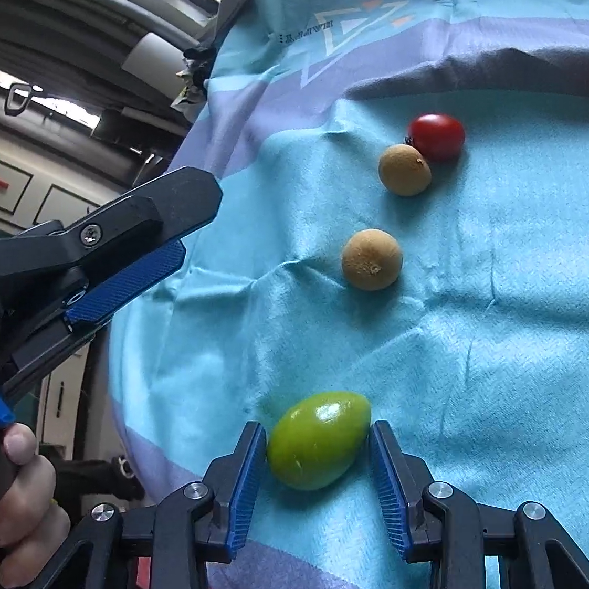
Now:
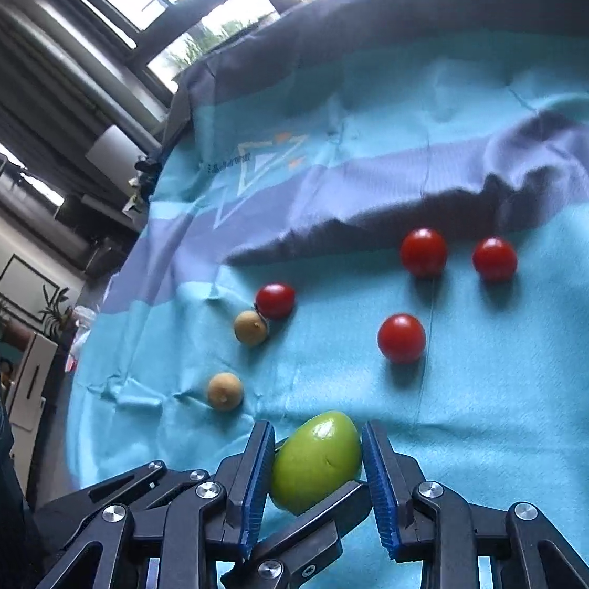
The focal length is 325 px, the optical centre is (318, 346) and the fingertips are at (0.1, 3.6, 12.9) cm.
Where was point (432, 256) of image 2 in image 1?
out of view
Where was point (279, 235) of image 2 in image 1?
[427, 63]
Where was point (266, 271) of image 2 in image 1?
[414, 103]
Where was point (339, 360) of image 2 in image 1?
[560, 220]
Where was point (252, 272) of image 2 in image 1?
[389, 104]
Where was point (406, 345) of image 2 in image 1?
out of view
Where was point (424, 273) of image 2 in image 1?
out of view
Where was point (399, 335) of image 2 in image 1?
out of view
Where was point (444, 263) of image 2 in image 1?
out of view
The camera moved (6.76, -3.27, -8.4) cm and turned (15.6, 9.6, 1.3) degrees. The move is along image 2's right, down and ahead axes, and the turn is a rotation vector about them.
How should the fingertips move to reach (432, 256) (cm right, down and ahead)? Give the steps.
Match in image 1: out of view, so can't triangulate
Depth: about 18.7 cm
Right of the camera: about 7.1 cm
Down from the camera: about -5.6 cm
Offset = (right, down, depth) - fingertips = (7.1, -5.6, 18.7) - (0.1, 3.6, 12.9) = (7.0, -9.2, 5.8) cm
Between the fingers? no
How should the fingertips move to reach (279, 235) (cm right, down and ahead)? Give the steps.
Match in image 1: (427, 63)
Lens distortion: too large to triangulate
Depth: about 25.8 cm
Right of the camera: about -3.3 cm
Down from the camera: about -9.3 cm
Offset = (right, down, depth) - fingertips = (-3.3, -9.3, 25.8) - (0.1, 3.6, 12.9) = (-3.4, -12.9, 12.9) cm
Between the fingers? no
